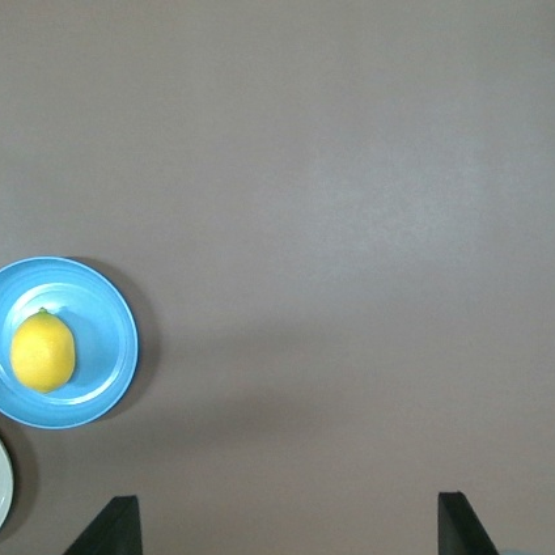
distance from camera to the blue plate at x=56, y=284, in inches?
23.0 in
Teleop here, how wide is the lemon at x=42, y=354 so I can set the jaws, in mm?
72 mm
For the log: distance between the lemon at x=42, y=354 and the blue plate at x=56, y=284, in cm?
9.0 cm
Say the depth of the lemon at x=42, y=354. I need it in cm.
53.7 cm
